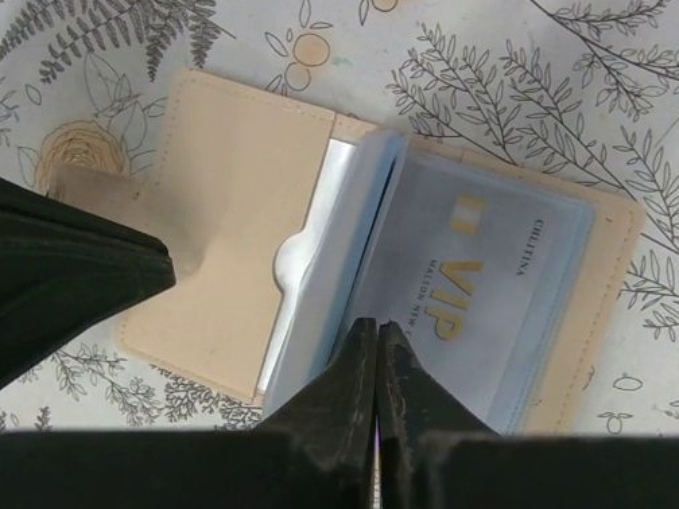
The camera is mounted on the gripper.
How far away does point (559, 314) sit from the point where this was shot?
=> About 17cm.
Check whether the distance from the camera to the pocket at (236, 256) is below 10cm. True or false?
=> False.
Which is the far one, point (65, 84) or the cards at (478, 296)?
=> Point (65, 84).
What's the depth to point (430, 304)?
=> About 18cm.
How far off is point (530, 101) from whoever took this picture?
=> About 18cm.
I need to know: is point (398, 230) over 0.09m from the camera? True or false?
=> True.
